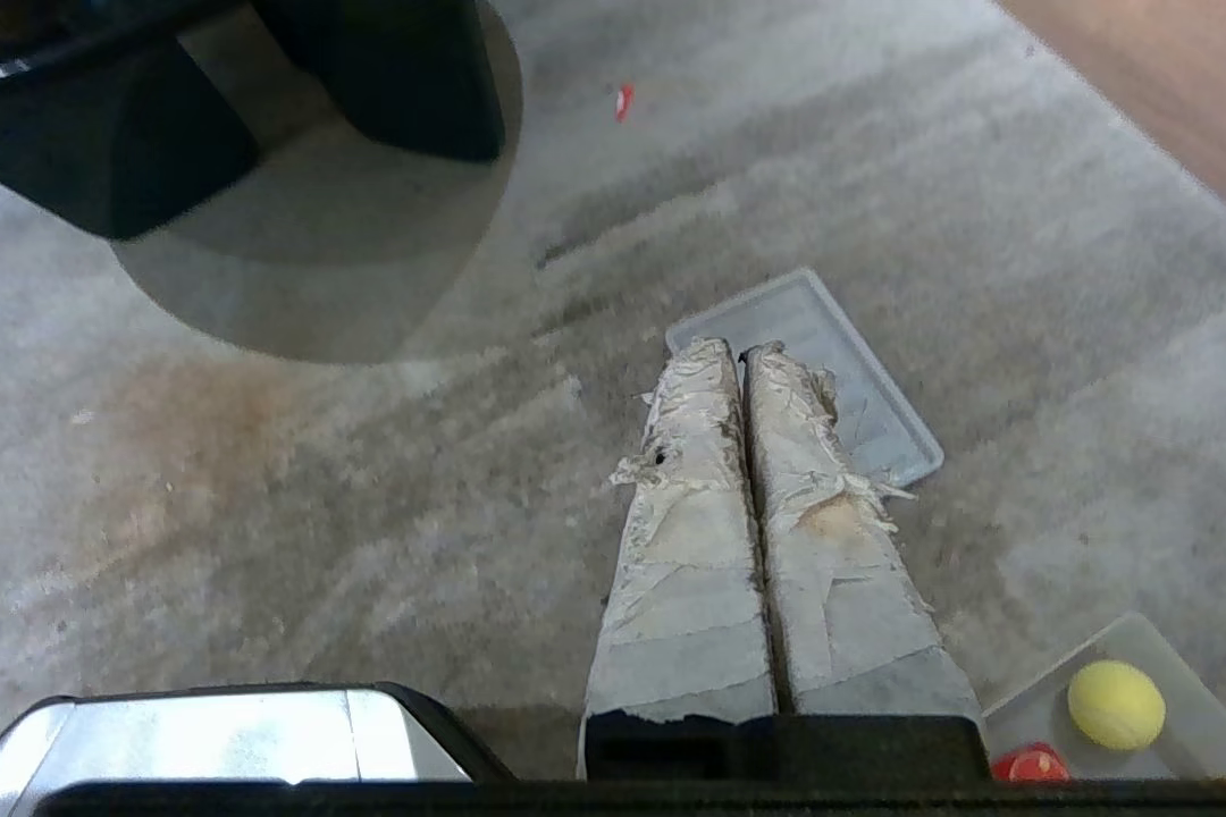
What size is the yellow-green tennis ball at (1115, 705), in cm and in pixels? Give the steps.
Actual span ≈ 6.6 cm
Endpoints: (1097, 742), (1135, 667)
Span in the image = √((1135 − 1097)² + (742 − 667)²) = 84 px
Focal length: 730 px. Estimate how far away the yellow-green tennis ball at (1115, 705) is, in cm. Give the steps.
Distance = focal length × actual span ÷ span in the image = 730 × 6.6 ÷ 84 = 57.4 cm
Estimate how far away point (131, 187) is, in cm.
93.4
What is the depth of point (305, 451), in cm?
81.5
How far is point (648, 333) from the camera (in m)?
0.828
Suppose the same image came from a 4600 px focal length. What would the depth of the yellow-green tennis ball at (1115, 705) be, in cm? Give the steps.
Distance = focal length × actual span ÷ span in the image = 4600 × 6.6 ÷ 84 = 361.4 cm
